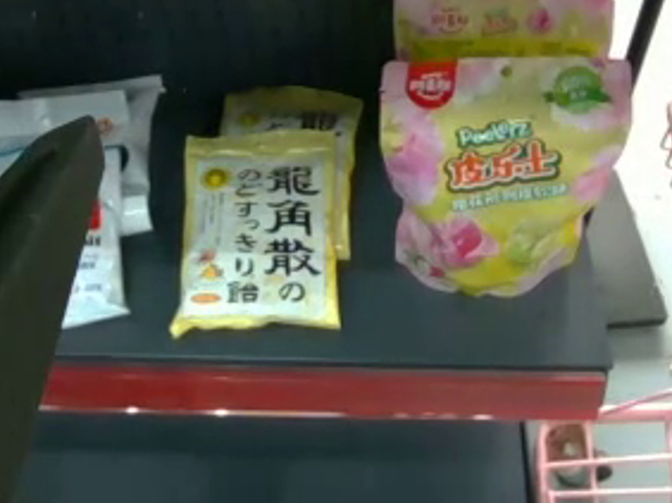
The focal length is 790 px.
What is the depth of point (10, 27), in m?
0.724
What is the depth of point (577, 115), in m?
0.525
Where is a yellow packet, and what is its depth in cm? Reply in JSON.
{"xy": [258, 246], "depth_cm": 63.2}
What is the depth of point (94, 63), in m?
0.748
